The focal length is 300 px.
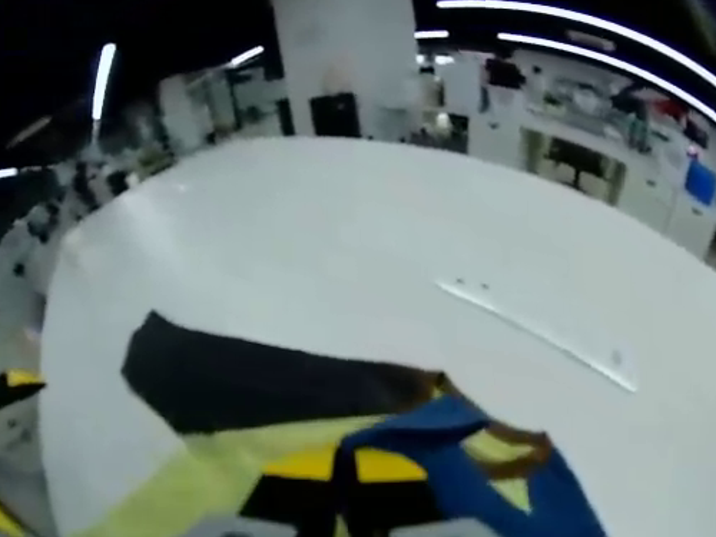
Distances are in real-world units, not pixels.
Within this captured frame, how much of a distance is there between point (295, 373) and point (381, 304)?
134 mm

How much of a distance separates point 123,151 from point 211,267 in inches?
195.96

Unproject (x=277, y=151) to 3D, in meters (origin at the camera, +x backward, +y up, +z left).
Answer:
(-1.121, 0.482, 0.316)

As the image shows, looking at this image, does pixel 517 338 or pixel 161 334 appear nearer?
pixel 517 338

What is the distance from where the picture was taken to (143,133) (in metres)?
3.62

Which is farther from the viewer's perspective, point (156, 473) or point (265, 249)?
point (265, 249)

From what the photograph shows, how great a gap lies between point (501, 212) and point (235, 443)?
0.58 metres

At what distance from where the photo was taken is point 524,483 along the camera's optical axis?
16.8 cm

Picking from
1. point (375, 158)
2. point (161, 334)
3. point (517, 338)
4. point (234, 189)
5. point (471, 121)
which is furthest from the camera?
point (471, 121)

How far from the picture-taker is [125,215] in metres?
0.83

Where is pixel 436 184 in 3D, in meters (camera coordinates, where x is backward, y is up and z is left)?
(-0.672, 0.200, -0.183)

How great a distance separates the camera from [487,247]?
0.45 metres

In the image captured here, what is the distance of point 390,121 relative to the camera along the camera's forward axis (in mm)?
2456

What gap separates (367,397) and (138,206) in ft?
3.50

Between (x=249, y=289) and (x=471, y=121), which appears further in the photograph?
(x=471, y=121)

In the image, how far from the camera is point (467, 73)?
1.71m

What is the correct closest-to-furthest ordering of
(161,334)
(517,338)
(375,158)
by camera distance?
(517,338) → (161,334) → (375,158)

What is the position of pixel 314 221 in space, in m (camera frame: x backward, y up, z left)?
(-0.555, 0.089, 0.080)

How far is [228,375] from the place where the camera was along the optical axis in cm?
28.2

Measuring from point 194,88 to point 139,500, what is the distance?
216.63 inches

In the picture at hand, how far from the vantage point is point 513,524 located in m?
0.14

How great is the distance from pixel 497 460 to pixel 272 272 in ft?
1.22

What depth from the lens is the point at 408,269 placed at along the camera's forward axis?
412 millimetres
